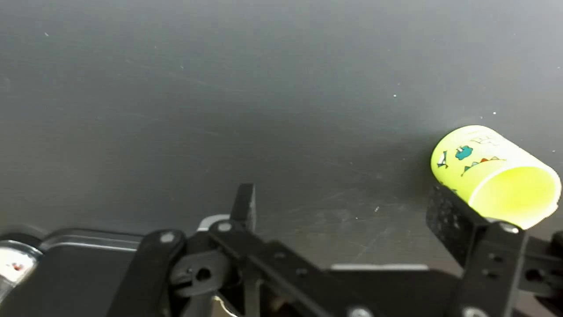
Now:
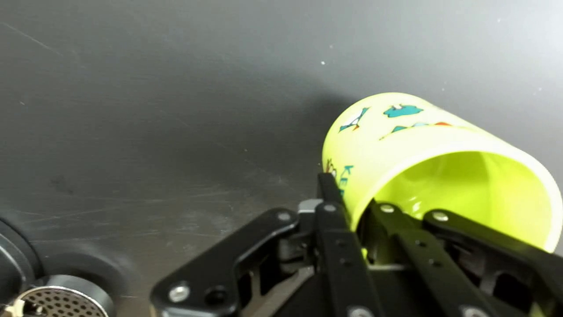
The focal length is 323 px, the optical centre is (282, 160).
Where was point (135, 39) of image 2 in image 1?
[271, 114]
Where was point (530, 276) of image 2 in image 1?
on the gripper
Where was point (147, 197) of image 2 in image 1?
[289, 209]
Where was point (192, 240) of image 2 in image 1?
[323, 230]
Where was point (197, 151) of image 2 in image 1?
[318, 171]
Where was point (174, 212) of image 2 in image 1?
[308, 214]
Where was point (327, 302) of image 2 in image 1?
on the gripper
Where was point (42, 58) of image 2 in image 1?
[217, 140]
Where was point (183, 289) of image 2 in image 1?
on the gripper
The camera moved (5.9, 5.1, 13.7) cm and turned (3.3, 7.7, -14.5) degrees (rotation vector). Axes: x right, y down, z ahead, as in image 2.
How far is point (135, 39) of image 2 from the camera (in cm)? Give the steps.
Match in image 1: (271, 114)
Lens distortion: small
Without the rotation = (271, 114) rotated by (-3.3, -7.7, 14.5) degrees = (237, 125)
Shift in x = 237 − 135 = 102 px
Pixels from centre = 237 − 282 = -45 px
Depth = (focal length × move right − pixels from centre × move ahead) ÷ shift = (323 × 5.9 − (-45) × 13.7) ÷ 102 = (1905.7 − (-616.5)) ÷ 102 = 2522.2 ÷ 102 = 24.7 cm
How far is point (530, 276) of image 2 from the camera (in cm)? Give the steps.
Match in image 1: it moves with the camera, so can't triangulate
Depth ≈ 9.4 cm
